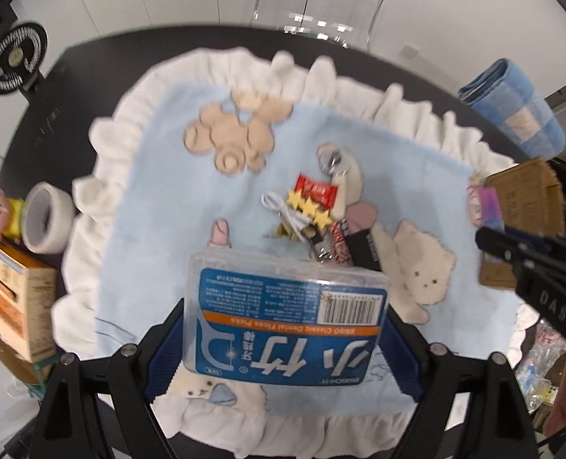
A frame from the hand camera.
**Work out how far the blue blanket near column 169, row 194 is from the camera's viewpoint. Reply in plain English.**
I'd say 253 millimetres.

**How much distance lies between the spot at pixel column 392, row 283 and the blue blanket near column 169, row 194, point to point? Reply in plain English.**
I'd say 291 millimetres.

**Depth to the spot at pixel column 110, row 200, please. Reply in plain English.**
Roughly 234 millimetres from the viewpoint.

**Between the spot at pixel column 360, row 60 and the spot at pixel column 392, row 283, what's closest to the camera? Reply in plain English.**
The spot at pixel column 392, row 283 is closest.

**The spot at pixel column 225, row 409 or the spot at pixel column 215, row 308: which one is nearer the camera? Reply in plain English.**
That's the spot at pixel column 215, row 308.

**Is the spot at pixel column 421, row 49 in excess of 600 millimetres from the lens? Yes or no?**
yes

